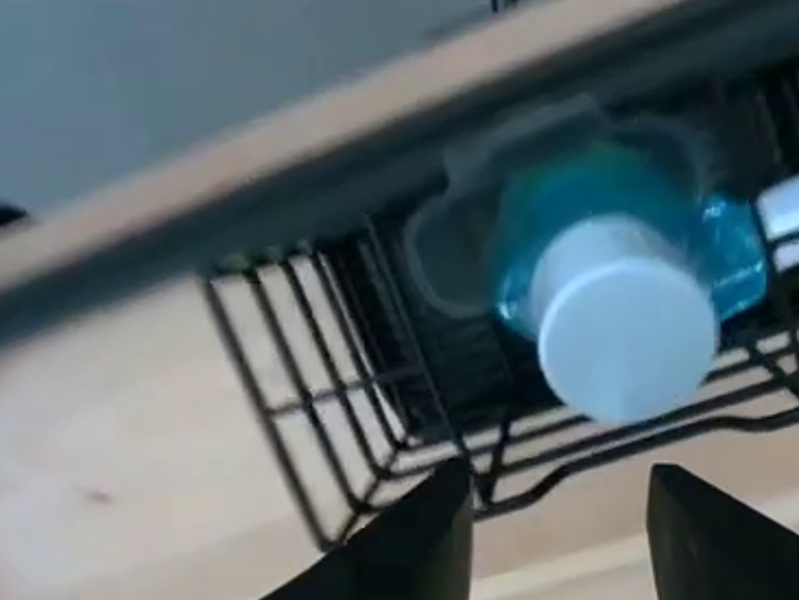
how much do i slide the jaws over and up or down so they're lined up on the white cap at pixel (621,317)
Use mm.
Right 5 millimetres, up 32 millimetres.
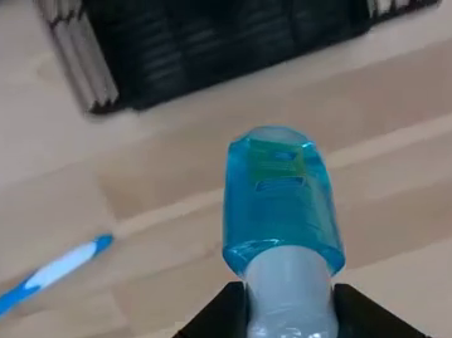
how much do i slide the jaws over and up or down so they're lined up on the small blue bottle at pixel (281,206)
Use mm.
Left 1 millimetre, up 21 millimetres.
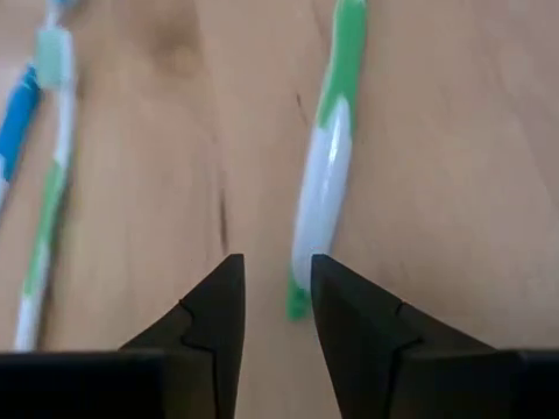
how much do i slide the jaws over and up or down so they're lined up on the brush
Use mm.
Right 15 millimetres, up 22 millimetres.
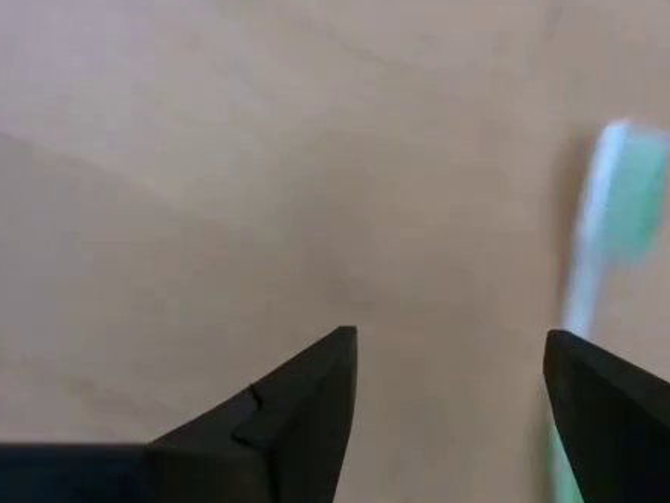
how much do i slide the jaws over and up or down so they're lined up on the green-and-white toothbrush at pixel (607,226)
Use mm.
Right 41 millimetres, up 22 millimetres.
